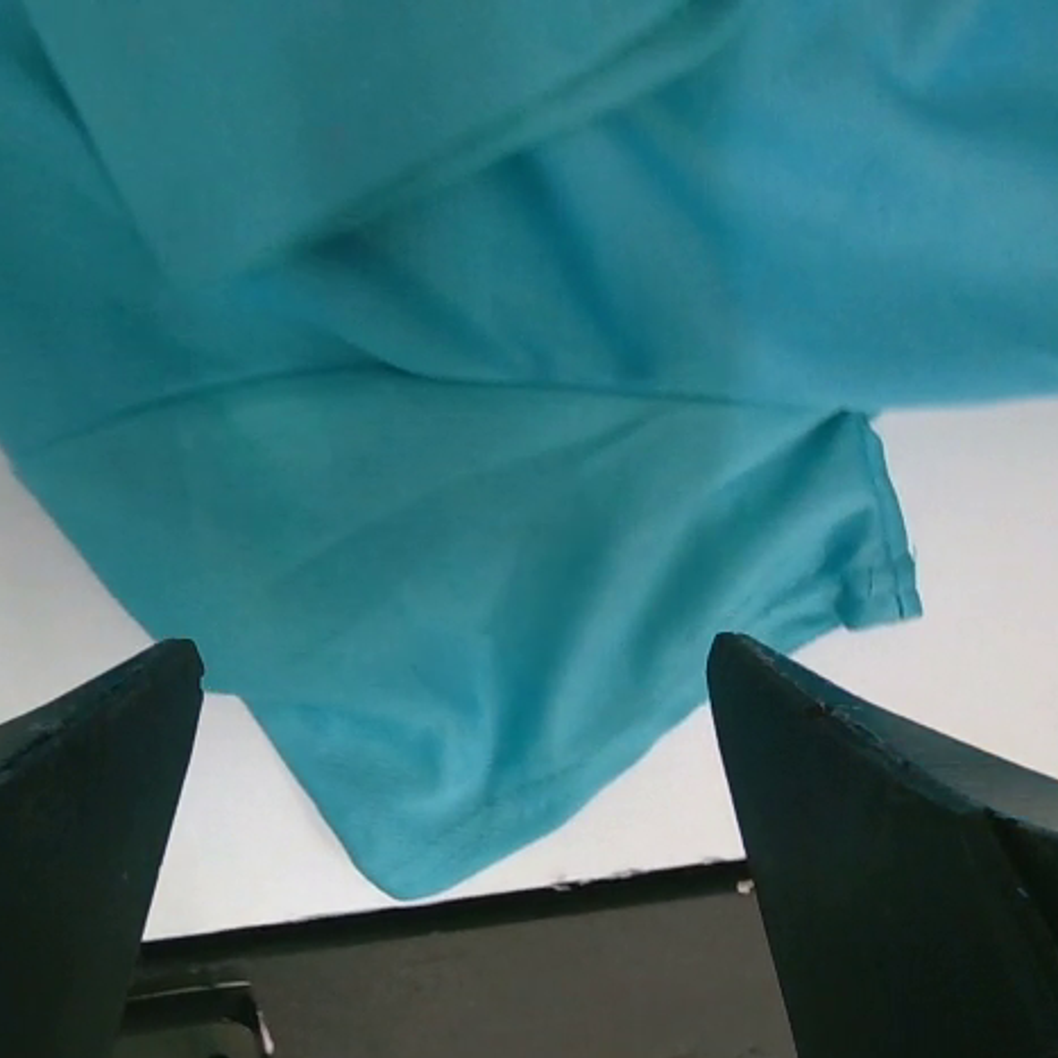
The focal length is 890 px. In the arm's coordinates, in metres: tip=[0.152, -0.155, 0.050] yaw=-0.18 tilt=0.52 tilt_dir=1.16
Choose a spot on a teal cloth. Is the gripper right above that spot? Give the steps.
Teal cloth: at (440, 352)
Spot straight below the gripper: (427, 563)
Error right in the image ≈ 0.003 m
Error up in the image ≈ 0.044 m
Image right, in the arm's axes = (cos(yaw), sin(yaw)) = (cos(-0.18), sin(-0.18)) = (0.984, -0.179)
Image up, in the arm's axes = (-sin(yaw), cos(yaw)) = (0.179, 0.984)
Move = error right × image right + error up × image up = 0.003 × (0.984, -0.179) + 0.044 × (0.179, 0.984) = (0.011, 0.043) m
Target = tip + move = (0.152, -0.155) + (0.011, 0.043) = (0.163, -0.112) m
Distance to move = √(0.011² + 0.043²) = 0.044 m
Lined up (within 0.02 m)? 0.044 ≥ 0.02, so no
